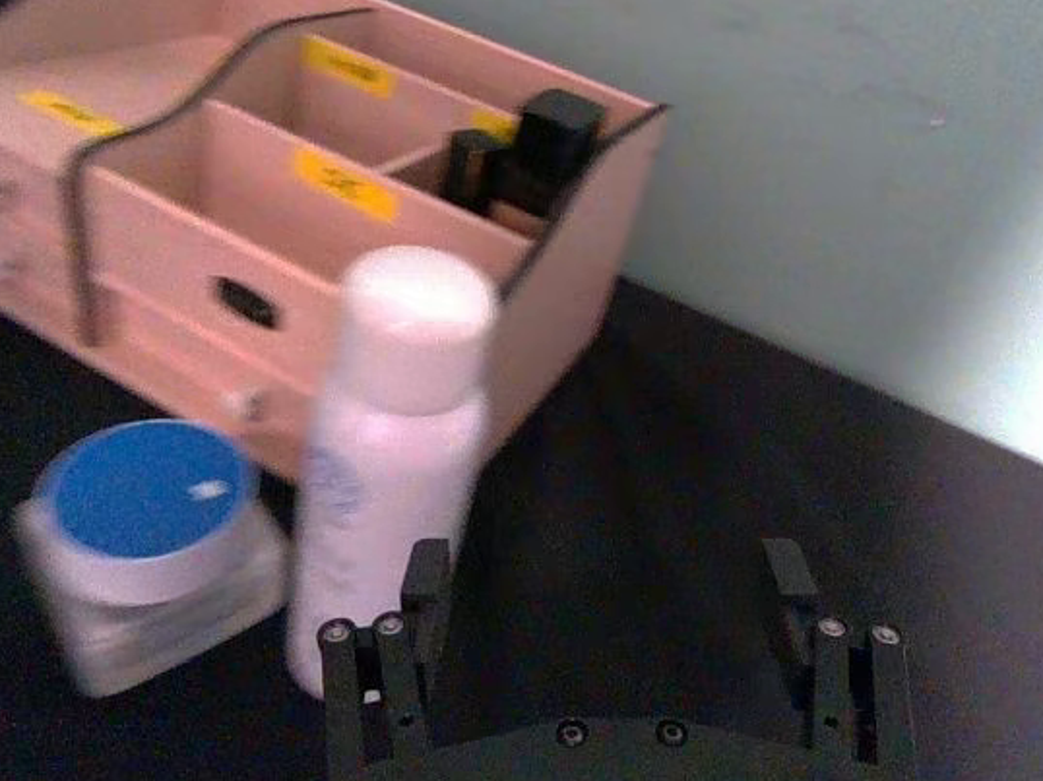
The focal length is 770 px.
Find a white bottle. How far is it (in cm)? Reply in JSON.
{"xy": [388, 460], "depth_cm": 17.7}
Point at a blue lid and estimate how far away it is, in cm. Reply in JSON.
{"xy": [148, 524], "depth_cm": 20.9}
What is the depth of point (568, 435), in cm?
35.8
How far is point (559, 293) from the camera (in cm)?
32.3
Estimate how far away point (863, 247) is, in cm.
44.6
